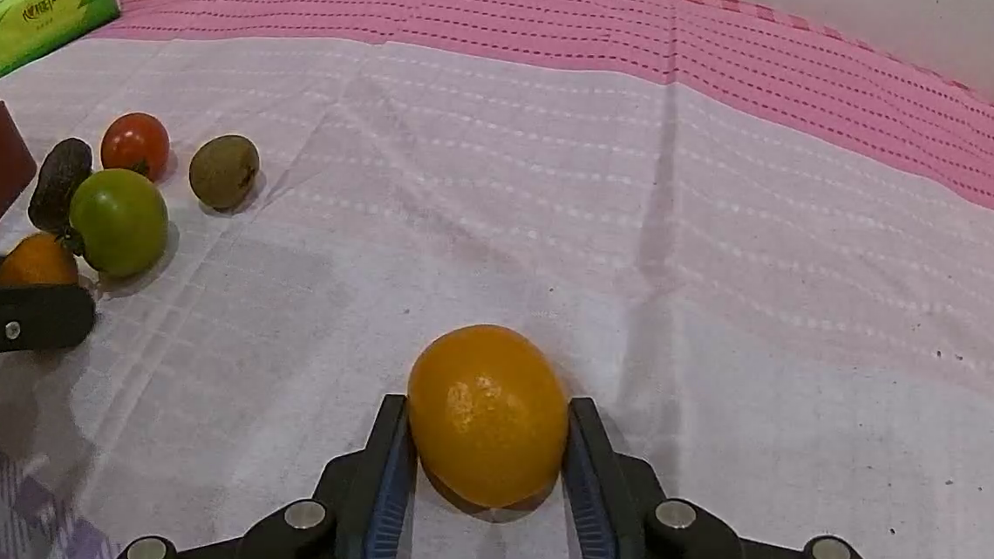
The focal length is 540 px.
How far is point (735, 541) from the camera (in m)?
0.068
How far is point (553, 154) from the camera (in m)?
0.191
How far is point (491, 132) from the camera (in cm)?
20.0
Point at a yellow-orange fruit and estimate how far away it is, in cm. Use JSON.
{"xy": [488, 403], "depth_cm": 10.2}
